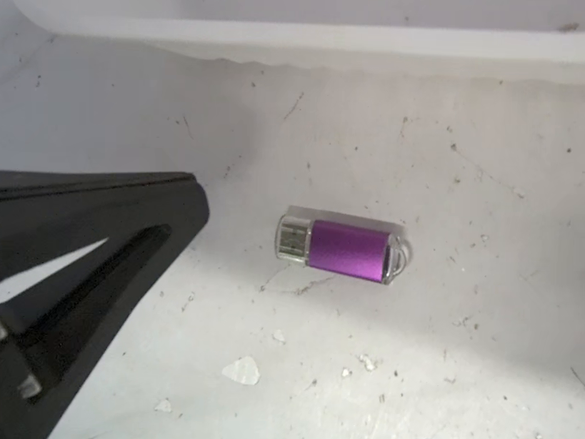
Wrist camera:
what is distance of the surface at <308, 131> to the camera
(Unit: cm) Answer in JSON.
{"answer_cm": 19.8}
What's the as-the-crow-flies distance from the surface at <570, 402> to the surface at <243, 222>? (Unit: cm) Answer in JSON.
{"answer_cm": 14.2}
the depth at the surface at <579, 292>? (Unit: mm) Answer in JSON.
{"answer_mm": 140}
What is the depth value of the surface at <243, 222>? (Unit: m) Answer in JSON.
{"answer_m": 0.215}
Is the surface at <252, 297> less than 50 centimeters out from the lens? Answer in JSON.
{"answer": true}
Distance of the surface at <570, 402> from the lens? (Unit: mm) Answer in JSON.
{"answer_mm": 141}
